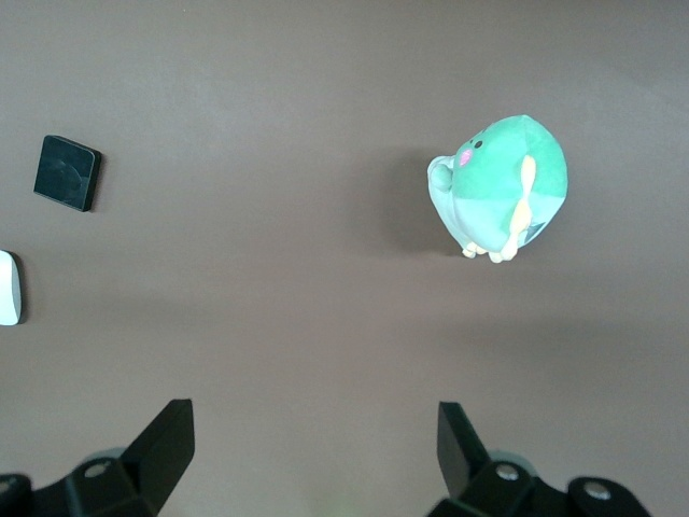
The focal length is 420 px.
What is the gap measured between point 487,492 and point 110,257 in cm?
62.4

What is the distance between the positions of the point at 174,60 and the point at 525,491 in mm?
598

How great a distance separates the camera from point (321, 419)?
622mm

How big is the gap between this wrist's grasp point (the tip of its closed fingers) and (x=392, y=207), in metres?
0.416

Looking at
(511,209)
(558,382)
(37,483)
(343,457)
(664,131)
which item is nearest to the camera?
(511,209)

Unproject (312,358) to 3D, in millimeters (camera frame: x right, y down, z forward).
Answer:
(-50, 142, 603)

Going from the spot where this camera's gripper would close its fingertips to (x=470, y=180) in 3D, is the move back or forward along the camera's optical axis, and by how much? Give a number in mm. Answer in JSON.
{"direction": "forward", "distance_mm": 220}

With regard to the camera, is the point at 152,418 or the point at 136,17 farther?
the point at 152,418

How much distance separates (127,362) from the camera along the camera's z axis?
62.6cm

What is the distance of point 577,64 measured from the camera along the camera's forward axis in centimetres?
50.2

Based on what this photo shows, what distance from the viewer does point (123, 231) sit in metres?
0.585

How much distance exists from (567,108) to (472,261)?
0.731 feet

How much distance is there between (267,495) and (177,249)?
0.414m

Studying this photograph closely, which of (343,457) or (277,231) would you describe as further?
(343,457)

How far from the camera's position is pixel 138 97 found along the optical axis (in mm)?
546

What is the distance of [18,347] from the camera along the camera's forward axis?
2.080 ft

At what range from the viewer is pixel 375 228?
1.838ft

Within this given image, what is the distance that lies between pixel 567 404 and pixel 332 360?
343 mm

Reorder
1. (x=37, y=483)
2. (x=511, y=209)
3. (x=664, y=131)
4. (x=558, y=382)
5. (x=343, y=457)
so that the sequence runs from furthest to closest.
(x=37, y=483)
(x=343, y=457)
(x=558, y=382)
(x=664, y=131)
(x=511, y=209)

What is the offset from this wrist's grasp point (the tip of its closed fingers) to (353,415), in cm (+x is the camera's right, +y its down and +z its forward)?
(2.0, 17.0, 45.3)

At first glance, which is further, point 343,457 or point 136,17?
point 343,457

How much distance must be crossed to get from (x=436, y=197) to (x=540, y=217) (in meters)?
0.148

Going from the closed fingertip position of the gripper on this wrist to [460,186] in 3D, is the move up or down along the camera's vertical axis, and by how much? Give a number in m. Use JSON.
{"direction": "up", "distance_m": 0.130}

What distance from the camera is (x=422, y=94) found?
52.1 cm

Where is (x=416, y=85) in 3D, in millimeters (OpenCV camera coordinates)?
(86, -219, 520)

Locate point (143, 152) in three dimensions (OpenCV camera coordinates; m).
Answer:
(-0.276, -0.146, 0.560)

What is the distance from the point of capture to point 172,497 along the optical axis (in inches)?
26.44
